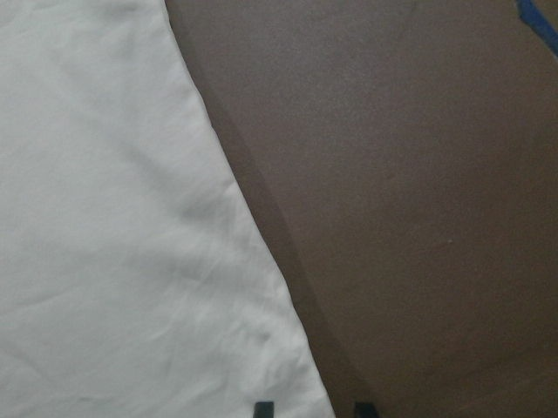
how far is the point at column 323, row 213 from the point at column 51, row 350 in real life
Answer: 5.8 in.
Distance between the point at column 355, row 303 and the point at column 511, row 44 please
Answer: 5.8 in.
Let me know whether the point at column 51, row 350 is farther from the camera than 20 in. Write 1 for yes and 0 for no.
Answer: 0
Looking at this photo, what's the depth of the point at column 511, row 44?
Answer: 7.7 in.
What distance separates the point at column 323, row 213 from the camera?
Answer: 7.4 in.
Where along the depth axis is the point at column 112, row 395, counting from the camera?
Answer: 7.2 in.
What's the depth to the point at column 355, row 303?
Answer: 6.9 in.
